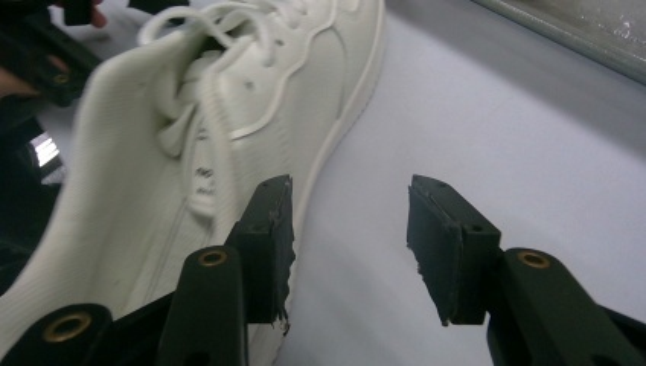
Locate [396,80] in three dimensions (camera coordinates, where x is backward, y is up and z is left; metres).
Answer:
(-0.215, 0.067, -0.048)

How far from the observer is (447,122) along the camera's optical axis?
0.198 metres

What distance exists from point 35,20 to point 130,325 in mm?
210

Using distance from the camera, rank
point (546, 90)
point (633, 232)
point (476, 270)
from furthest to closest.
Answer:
point (546, 90)
point (633, 232)
point (476, 270)

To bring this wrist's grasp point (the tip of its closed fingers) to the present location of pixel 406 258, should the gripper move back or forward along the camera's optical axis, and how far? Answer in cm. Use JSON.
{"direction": "forward", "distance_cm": 5.7}

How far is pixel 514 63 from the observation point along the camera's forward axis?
0.684 ft

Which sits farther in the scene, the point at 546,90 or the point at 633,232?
the point at 546,90

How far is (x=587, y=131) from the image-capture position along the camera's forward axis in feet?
0.601

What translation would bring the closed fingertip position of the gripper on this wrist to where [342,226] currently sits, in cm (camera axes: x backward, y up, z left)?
(-6.9, -1.7, -0.2)

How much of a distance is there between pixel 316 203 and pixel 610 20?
0.219 m

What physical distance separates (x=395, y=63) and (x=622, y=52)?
131 millimetres

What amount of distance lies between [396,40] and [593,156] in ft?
0.450

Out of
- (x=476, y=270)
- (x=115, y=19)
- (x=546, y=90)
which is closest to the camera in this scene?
(x=476, y=270)

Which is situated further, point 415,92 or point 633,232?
point 415,92

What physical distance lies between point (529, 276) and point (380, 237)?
0.114 m

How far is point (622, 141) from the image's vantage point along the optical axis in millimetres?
178

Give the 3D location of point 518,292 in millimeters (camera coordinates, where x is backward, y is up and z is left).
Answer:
(-60, -20, -36)

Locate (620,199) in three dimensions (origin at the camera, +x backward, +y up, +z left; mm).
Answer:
(-166, -8, -151)

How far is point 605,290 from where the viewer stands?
5.95 inches

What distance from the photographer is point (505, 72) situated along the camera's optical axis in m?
0.207

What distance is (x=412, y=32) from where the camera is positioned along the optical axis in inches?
9.06

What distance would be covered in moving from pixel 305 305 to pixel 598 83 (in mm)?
212

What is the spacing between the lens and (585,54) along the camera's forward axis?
0.202 meters

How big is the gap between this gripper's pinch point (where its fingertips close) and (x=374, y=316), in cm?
7.8

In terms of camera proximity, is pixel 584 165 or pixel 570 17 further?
pixel 570 17

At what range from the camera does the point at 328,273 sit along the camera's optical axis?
172mm

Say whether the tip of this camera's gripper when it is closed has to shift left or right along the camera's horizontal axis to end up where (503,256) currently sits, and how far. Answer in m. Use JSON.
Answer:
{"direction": "right", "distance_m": 0.029}
